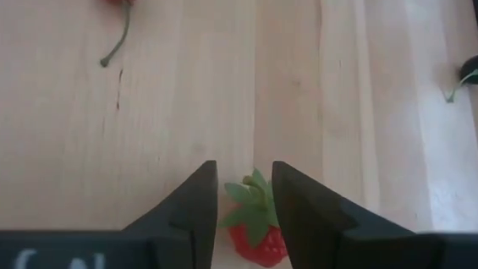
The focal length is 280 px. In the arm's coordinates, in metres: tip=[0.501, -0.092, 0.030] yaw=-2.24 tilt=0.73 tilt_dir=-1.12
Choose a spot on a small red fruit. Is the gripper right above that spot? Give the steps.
Small red fruit: at (255, 233)
Spot straight below the gripper: (209, 184)
Offset right in the picture ≈ 0.016 m
Offset up in the picture ≈ -0.022 m
Picture right, in the arm's axes = (cos(yaw), sin(yaw)) = (cos(-2.24), sin(-2.24)) = (-0.620, -0.784)
Picture up, in the arm's axes = (-sin(yaw), cos(yaw)) = (0.784, -0.620)
Move = offset right * picture right + offset up * picture up = 0.016 * (-0.620, -0.784) + (-0.022) * (0.784, -0.620) = (-0.027, 0.001) m
New position = tip + move = (0.501, -0.092) + (-0.027, 0.001) = (0.474, -0.091) m
Distance to move = sqrt((-0.027)^2 + 0.001^2) = 0.027 m
Lined up (within 0.02 m)? 0.027 >= 0.02, so no
